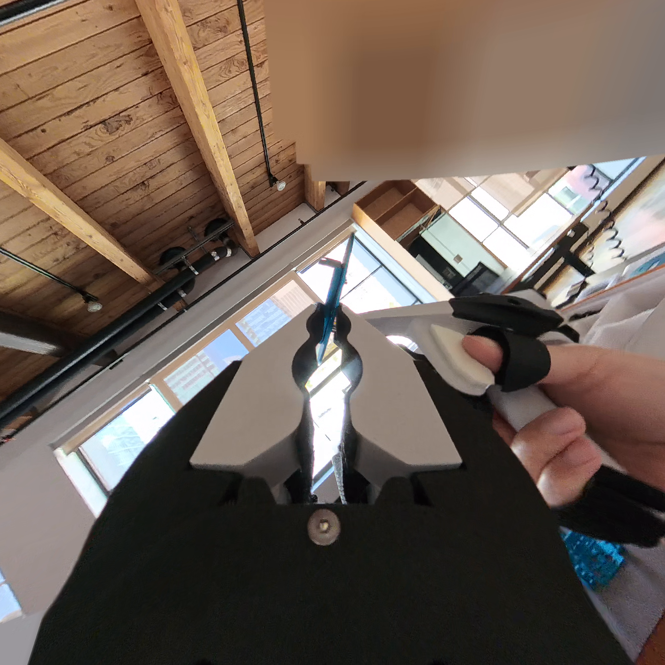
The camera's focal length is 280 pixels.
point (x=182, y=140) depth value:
239 cm
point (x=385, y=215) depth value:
414 cm
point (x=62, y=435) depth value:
328 cm
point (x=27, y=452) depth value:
320 cm
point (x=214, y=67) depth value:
213 cm
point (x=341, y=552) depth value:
5 cm
